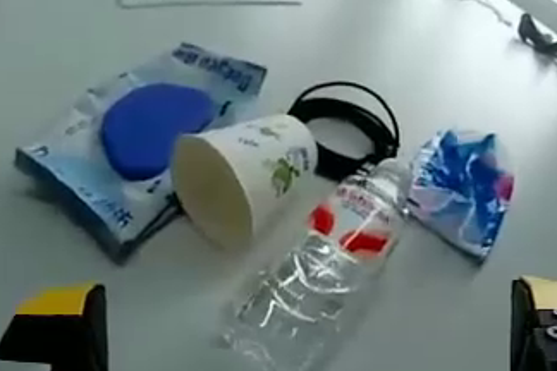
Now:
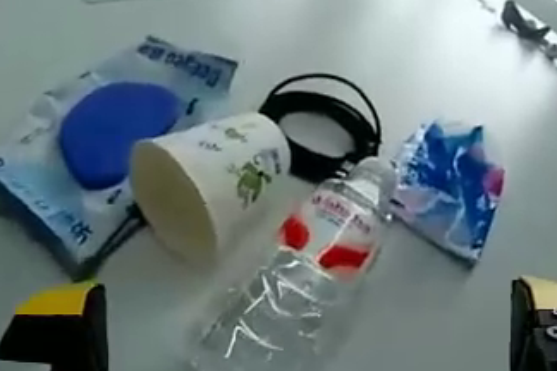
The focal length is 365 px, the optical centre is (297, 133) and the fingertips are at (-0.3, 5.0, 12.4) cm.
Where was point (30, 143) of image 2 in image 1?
[73, 134]
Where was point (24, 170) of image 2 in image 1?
[68, 160]
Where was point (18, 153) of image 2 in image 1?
[62, 143]
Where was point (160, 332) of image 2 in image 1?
[193, 311]
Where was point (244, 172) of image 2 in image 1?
[278, 166]
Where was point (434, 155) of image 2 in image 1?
[448, 161]
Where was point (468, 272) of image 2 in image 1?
[477, 268]
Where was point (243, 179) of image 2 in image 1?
[276, 172]
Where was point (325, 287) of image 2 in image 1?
[349, 269]
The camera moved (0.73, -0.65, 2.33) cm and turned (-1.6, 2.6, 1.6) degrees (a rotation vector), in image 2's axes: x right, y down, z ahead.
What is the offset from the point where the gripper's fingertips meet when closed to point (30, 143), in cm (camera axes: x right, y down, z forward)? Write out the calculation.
In image 1: (73, 134)
Lens distortion: too large to triangulate
Depth by eye ≈ 20.3 cm
Right of the camera ≈ -18.6 cm
Down from the camera ≈ 0.7 cm
Offset = (right, down, depth) - fingertips = (-18.6, 0.7, 20.3) - (-0.3, 5.0, 12.4) = (-18.3, -4.3, 7.9) cm
Would the fingertips close on that exact spot? no
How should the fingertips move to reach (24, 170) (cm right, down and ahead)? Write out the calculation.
In image 1: (68, 160)
Lens distortion: too large to triangulate
Depth by eye ≈ 18.8 cm
Right of the camera ≈ -17.8 cm
Down from the camera ≈ 2.5 cm
Offset = (right, down, depth) - fingertips = (-17.8, 2.5, 18.8) - (-0.3, 5.0, 12.4) = (-17.5, -2.5, 6.4) cm
Would the fingertips close on that exact spot? no
